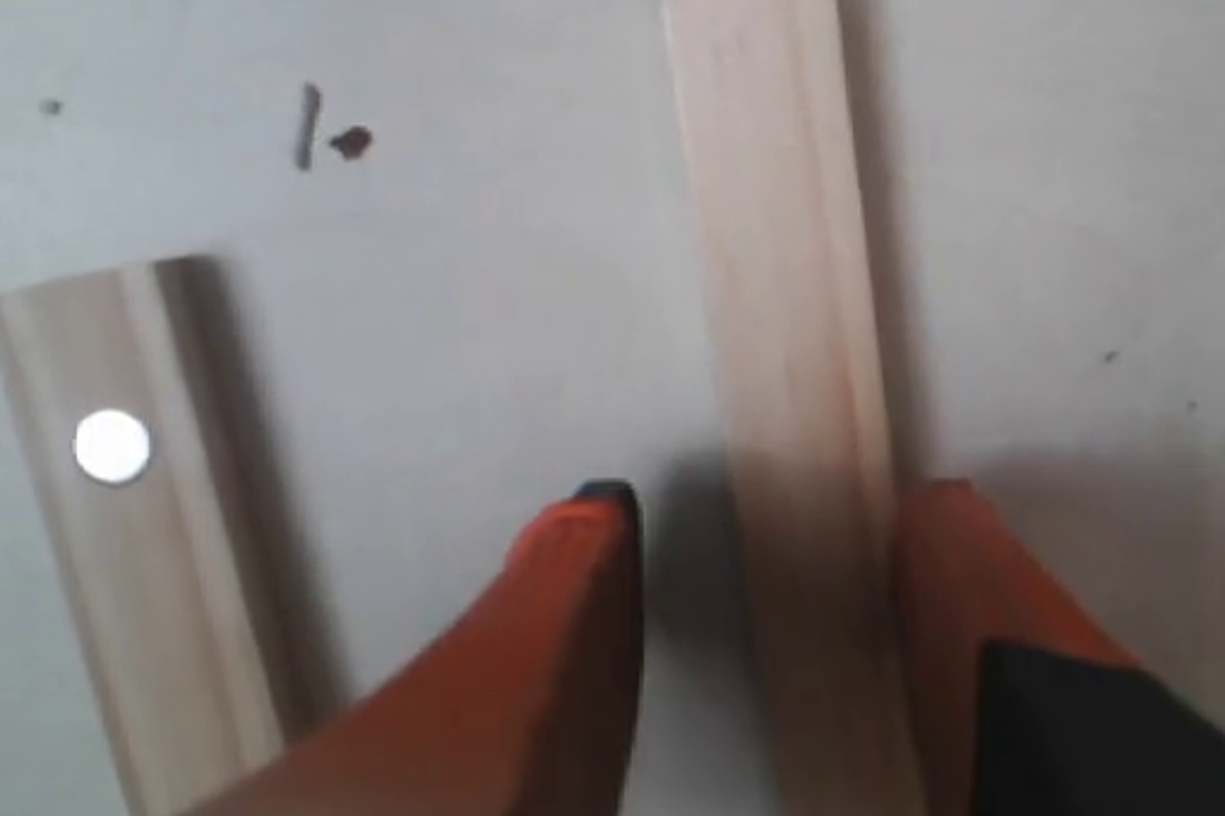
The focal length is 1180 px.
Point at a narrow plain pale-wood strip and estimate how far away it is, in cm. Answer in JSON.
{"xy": [774, 282], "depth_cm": 12.5}
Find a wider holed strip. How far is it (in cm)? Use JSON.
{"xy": [135, 522], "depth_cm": 12.3}
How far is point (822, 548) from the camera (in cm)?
12.3
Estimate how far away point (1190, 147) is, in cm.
12.8
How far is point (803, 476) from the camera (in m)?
0.123
